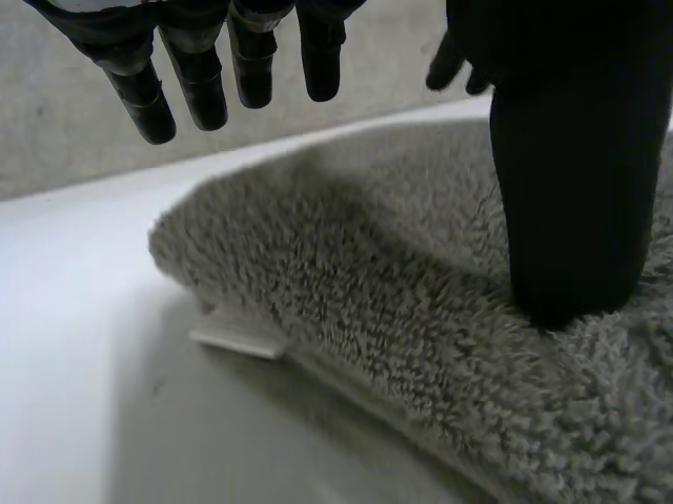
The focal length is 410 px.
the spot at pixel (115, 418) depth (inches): 9.7
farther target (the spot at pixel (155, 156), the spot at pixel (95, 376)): spot at pixel (155, 156)
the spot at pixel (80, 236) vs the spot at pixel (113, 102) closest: spot at pixel (80, 236)
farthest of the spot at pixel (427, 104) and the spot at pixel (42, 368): spot at pixel (427, 104)
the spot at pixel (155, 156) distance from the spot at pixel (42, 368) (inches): 15.7
